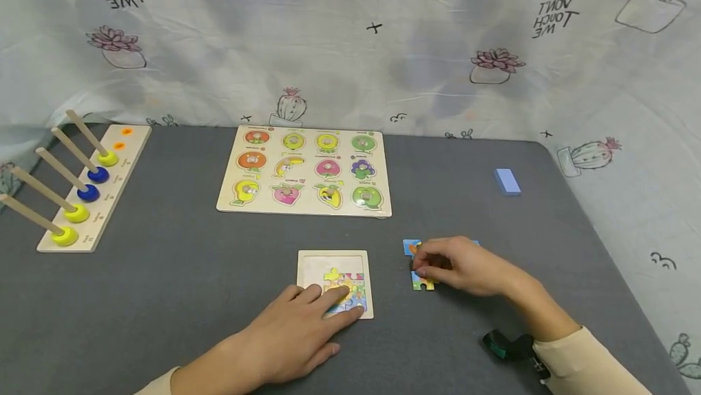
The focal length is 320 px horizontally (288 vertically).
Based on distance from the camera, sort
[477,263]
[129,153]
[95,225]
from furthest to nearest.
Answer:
[129,153] > [95,225] > [477,263]

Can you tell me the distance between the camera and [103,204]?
1.663 ft

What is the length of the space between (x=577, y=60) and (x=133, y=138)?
0.799m

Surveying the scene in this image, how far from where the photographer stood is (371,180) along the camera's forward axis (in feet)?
1.980

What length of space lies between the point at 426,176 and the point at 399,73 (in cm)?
21.6

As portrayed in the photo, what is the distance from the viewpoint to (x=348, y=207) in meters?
0.562

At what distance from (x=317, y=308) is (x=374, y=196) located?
24.7 cm

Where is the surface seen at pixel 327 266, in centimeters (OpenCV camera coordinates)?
(-3.6, 11.7, 50.3)

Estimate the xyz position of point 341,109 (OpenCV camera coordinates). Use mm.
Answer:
(-19, -194, 631)

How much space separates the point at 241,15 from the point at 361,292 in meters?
0.489

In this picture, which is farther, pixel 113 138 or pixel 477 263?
pixel 113 138

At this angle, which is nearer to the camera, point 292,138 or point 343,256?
point 343,256

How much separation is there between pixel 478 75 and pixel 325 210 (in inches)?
14.95

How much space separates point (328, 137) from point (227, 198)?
0.247 meters

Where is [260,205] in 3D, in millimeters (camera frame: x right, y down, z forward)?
(-153, 16, 544)

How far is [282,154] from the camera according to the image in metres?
0.616

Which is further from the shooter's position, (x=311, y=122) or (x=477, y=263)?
(x=311, y=122)

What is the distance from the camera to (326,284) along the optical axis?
48.7cm

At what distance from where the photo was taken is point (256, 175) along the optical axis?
58.1cm

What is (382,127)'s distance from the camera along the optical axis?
26.56 inches

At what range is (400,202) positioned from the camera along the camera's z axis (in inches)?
23.13

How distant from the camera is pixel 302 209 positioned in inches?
21.74

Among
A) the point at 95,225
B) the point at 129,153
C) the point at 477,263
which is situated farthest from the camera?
the point at 129,153
